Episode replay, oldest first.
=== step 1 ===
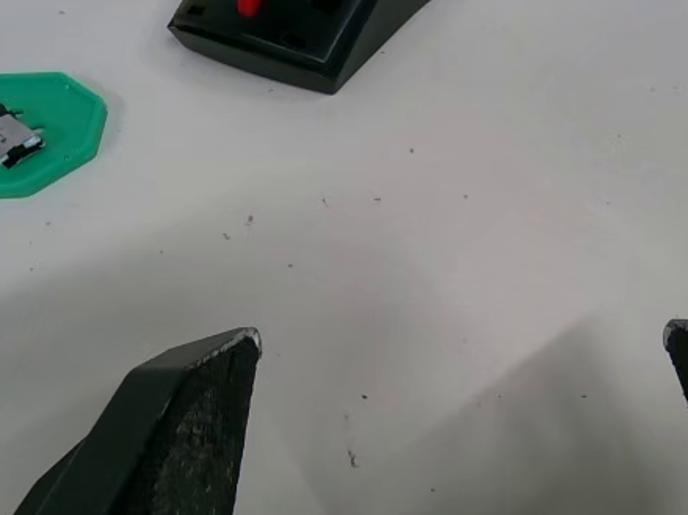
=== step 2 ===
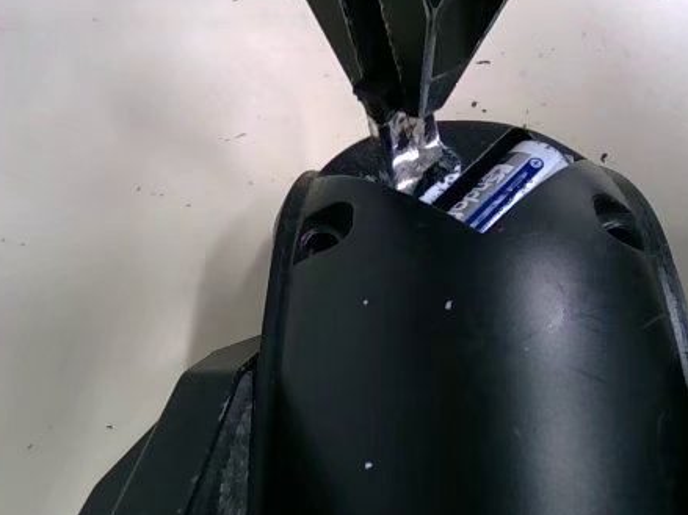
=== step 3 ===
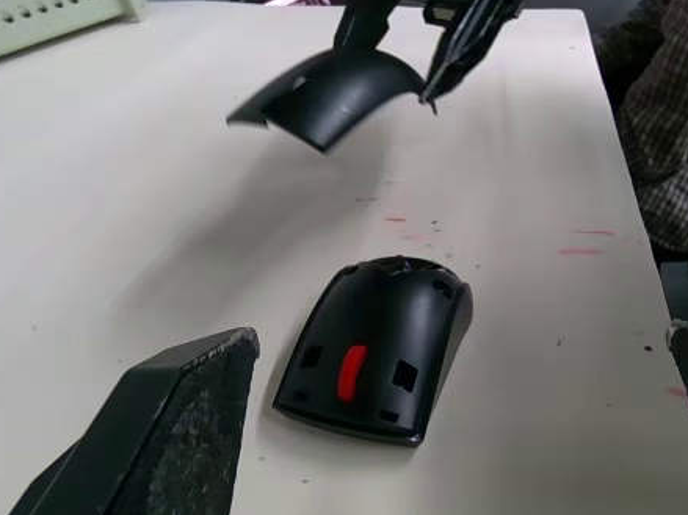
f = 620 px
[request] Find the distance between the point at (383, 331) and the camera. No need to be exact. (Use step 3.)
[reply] Maybe 9 inches.
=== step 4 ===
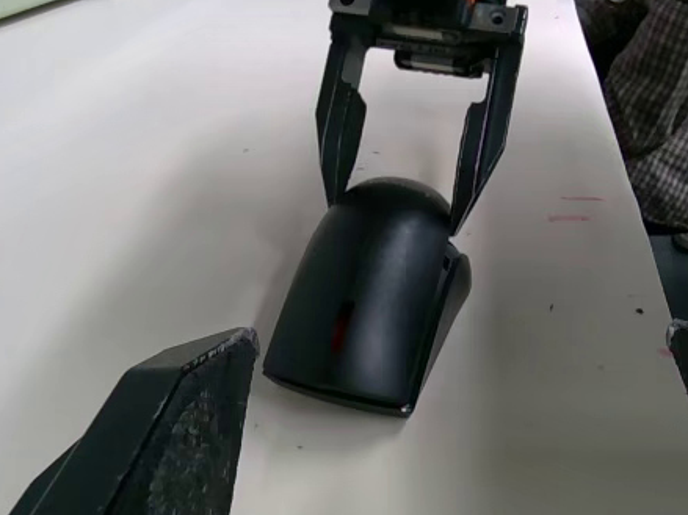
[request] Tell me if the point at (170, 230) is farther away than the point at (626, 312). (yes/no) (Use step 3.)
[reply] yes
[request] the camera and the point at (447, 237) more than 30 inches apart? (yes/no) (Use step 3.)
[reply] no
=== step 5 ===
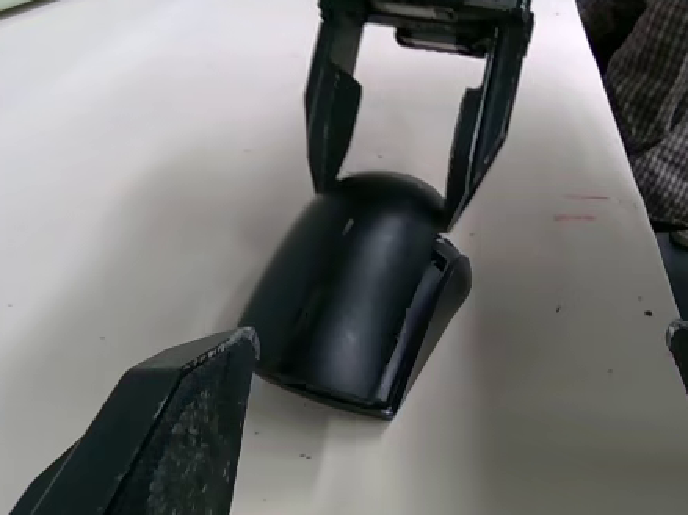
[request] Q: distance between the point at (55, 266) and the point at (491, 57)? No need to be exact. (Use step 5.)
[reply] Roughly 8 inches.
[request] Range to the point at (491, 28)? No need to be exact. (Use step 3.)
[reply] About 13 inches from the camera.
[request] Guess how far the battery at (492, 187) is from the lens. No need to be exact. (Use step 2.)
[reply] I'd say 4 inches.
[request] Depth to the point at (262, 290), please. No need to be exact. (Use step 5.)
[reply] The point at (262, 290) sits about 9 inches away.
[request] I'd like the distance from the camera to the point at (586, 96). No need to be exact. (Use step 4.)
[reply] I'd estimate 17 inches.
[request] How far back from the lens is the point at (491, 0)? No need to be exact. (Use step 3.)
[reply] It's about 12 inches away.
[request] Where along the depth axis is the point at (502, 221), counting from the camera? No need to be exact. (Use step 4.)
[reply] Its depth is about 12 inches.
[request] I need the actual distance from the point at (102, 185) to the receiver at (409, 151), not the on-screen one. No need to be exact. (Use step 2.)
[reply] The distance is about 3 inches.
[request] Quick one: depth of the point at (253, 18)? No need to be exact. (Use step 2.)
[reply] That's 6 inches.
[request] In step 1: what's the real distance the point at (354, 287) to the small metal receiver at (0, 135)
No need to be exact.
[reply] roughly 4 inches
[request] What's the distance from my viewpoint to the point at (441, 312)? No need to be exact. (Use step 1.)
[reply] The point at (441, 312) sits about 5 inches away.
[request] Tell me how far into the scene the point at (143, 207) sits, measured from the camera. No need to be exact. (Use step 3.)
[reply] Looks like 15 inches.
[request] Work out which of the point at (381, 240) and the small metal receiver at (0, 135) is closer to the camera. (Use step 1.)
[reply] The point at (381, 240) is closest.
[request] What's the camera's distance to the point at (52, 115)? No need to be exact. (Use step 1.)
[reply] Maybe 7 inches.
